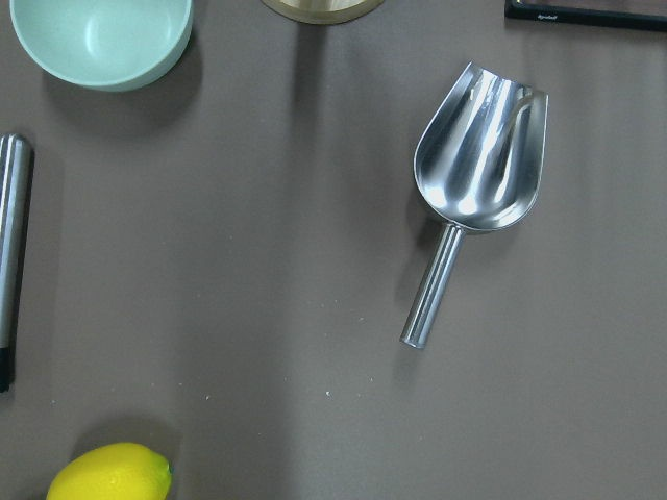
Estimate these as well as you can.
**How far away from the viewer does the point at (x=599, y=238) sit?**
0.403 m

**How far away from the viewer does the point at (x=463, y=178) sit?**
0.381 m

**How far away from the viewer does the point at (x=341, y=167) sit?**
0.405 m

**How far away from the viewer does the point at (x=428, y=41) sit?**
0.413 m

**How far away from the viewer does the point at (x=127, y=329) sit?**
0.396 m

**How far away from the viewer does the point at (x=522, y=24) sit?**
0.414 m

